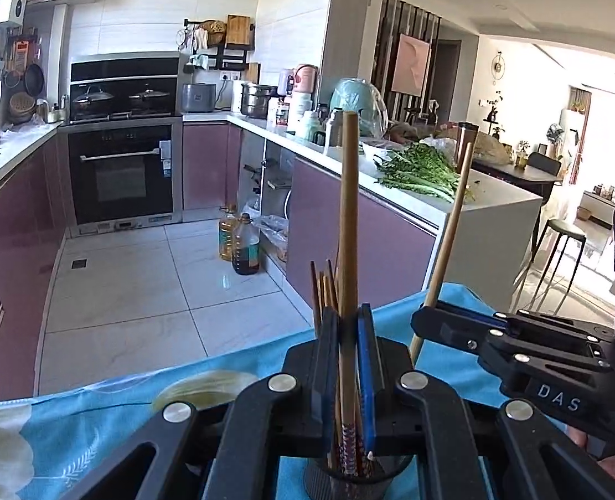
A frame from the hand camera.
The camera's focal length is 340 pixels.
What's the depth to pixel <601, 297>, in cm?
Roughly 238.1 cm.
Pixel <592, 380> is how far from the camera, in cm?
Around 9.4 cm.
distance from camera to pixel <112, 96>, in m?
It's about 1.933 m away.
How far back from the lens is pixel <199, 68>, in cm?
I'd estimate 238.8 cm.
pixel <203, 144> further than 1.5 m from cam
yep
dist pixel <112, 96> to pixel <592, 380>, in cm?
Estimated: 262.7 cm.
